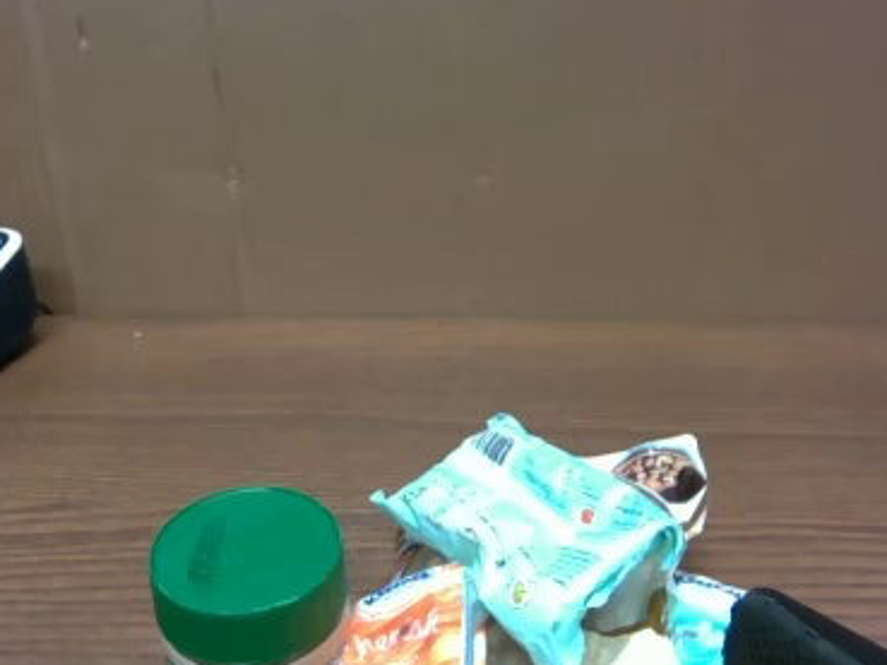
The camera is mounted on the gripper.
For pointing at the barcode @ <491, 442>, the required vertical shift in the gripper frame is down.
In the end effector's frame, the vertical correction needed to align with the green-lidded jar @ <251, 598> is 10.1 centimeters down.
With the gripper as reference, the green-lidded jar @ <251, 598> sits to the left.
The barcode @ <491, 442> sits 25.2 centimeters from the gripper's fingertips.
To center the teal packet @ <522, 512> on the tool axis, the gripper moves 6.4 centimeters right and 11.5 centimeters down.
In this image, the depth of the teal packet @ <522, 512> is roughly 30.1 centimeters.
